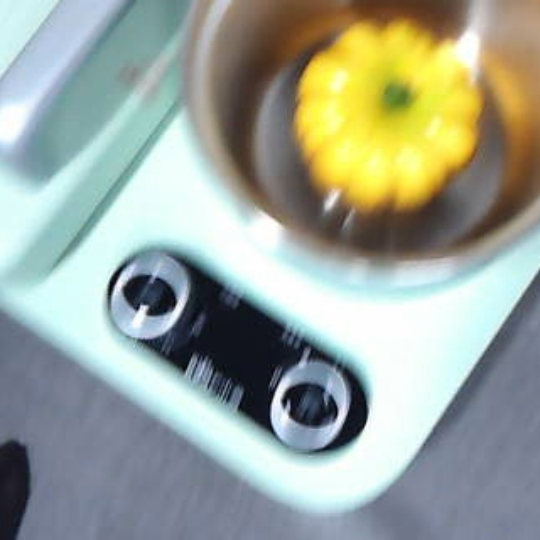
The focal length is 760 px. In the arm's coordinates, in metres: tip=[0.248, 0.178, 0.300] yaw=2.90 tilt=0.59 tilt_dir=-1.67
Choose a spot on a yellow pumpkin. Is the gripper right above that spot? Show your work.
Yellow pumpkin: at (390, 112)
Spot straight below the gripper: (352, 453)
Error right in the picture ~ 0.016 m
Error up in the picture ~ 0.134 m
Picture right, in the arm's axes = (cos(yaw), sin(yaw)) = (cos(2.90), sin(2.90)) = (-0.971, 0.239)
Picture up, in the arm's axes = (-sin(yaw), cos(yaw)) = (-0.239, -0.971)
Move = error right * picture right + error up * picture up = 0.016 * (-0.971, 0.239) + 0.134 * (-0.239, -0.971) = (-0.048, -0.126) m
Goal = tip + move = (0.248, 0.178) + (-0.048, -0.126) = (0.200, 0.052) m
Length of the move = sqrt((-0.048)**2 + (-0.126)**2) = 0.135 m
Lined up (within 0.02 m)? 0.135 >= 0.02, so no
